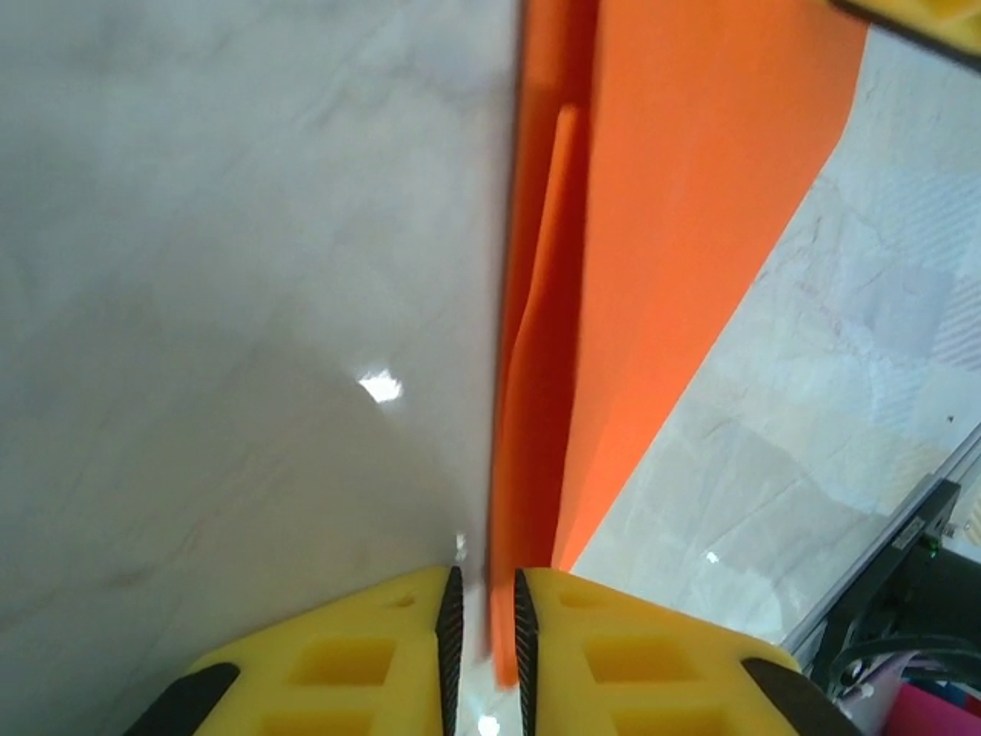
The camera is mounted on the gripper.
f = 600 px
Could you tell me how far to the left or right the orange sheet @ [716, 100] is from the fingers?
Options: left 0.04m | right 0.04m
right 0.04m
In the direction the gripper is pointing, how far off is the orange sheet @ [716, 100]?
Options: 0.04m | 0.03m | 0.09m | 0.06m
0.04m
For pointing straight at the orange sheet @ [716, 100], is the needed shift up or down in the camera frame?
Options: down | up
up
